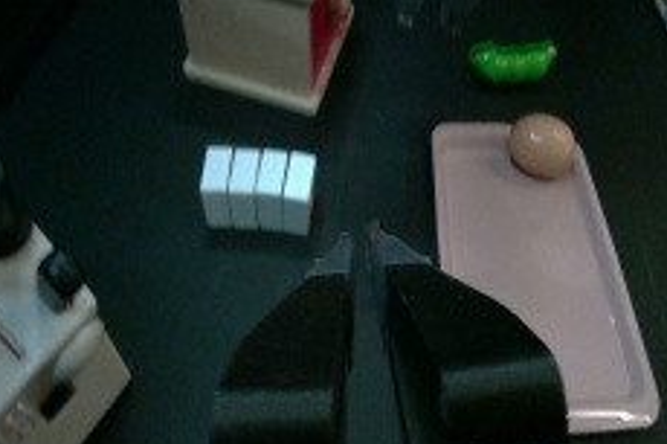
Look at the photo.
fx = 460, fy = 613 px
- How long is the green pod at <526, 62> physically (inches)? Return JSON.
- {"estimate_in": 3.2}
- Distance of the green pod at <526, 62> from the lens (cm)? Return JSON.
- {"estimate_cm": 44.7}
